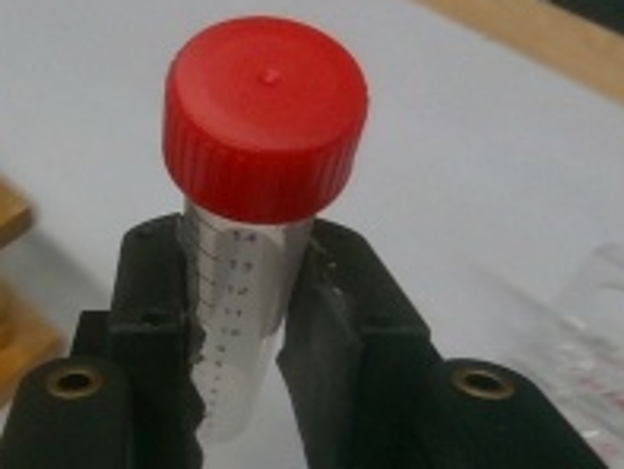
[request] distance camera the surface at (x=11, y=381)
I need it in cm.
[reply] Estimated at 22.2cm.
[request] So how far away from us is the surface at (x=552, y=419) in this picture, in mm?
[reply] About 70mm from the camera.
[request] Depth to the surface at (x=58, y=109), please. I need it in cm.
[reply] Close to 32.9cm.
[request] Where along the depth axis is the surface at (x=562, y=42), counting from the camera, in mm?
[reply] Estimated at 465mm.
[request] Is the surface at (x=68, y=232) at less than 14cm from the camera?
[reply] nope
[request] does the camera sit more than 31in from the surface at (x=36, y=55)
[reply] nope
